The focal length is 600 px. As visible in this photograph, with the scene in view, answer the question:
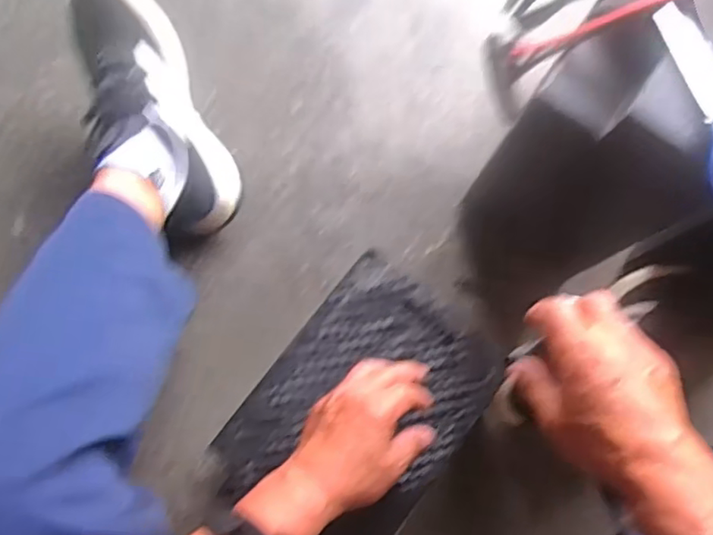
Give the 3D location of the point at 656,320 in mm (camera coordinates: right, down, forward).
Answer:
(360, 67, 712)

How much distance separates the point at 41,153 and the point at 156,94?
20.4 centimetres

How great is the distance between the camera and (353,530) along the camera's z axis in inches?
19.71

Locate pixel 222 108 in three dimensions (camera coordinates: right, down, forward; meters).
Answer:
(-0.158, -0.183, 0.735)

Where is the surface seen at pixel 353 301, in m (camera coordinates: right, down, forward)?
(-0.003, 0.035, 0.554)

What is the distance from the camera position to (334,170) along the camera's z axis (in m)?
0.74

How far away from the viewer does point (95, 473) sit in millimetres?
403

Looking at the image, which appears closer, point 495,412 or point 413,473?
point 413,473

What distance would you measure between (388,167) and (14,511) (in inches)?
21.98

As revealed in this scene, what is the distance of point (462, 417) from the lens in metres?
0.53

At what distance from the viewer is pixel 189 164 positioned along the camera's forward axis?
638 millimetres

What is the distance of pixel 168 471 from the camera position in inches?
25.15

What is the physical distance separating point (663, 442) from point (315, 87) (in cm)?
58.1

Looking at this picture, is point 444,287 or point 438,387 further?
point 444,287

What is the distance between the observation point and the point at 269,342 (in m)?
0.69

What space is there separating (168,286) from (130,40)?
25.6 cm

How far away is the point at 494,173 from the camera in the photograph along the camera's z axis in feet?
2.22

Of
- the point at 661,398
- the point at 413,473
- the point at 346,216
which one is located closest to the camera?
the point at 661,398

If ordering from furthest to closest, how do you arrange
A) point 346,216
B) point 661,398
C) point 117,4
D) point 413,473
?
point 346,216 → point 117,4 → point 413,473 → point 661,398

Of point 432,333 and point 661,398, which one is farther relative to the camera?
point 432,333

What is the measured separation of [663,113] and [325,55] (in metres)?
0.45

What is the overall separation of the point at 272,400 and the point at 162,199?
0.24 m

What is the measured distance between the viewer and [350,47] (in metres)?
0.79
